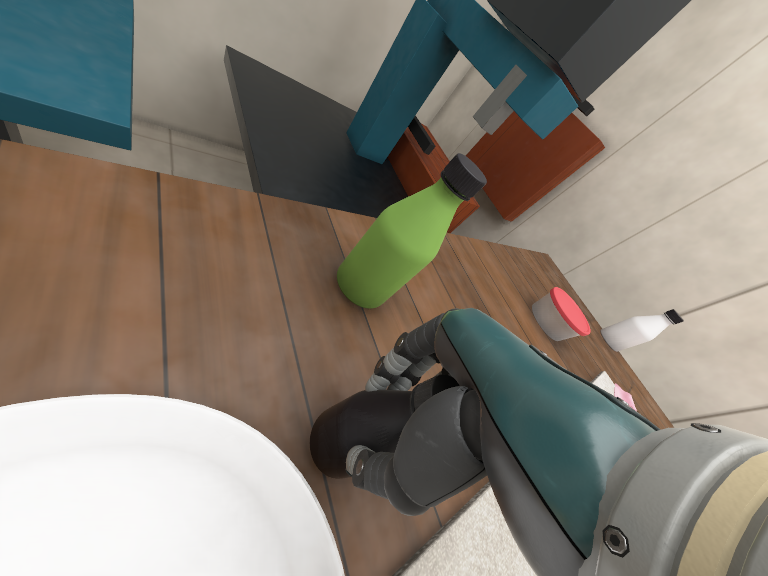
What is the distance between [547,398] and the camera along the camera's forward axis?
0.07 meters

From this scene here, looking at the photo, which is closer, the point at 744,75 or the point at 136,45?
the point at 744,75

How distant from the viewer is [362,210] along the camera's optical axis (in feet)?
2.74

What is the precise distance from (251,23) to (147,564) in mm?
1490

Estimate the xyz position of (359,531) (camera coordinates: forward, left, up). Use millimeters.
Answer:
(196, 18, -178)

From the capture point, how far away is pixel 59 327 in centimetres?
16.5

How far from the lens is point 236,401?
0.20 meters

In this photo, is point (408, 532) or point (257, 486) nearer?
point (257, 486)

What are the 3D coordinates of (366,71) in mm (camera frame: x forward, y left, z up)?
(1297, 84, 1044)

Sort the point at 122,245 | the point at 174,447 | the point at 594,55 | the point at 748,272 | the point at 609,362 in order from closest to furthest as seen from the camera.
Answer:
1. the point at 174,447
2. the point at 122,245
3. the point at 594,55
4. the point at 609,362
5. the point at 748,272

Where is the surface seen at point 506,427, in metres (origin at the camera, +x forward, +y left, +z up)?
(0.072, -0.033, -0.037)

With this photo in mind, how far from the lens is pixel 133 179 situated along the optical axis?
241 millimetres

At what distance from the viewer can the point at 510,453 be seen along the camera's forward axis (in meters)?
0.07

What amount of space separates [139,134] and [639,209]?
196.5cm

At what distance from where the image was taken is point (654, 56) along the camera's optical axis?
93.3 cm

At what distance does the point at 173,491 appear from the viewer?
0.14 m

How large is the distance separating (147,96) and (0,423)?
1523 mm

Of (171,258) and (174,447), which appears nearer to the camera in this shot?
(174,447)

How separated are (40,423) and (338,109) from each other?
1.32 metres

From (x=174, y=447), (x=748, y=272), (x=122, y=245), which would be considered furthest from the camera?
(x=748, y=272)

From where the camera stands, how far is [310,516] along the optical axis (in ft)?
0.45

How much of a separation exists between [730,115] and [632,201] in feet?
0.99

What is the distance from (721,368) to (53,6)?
1905 mm
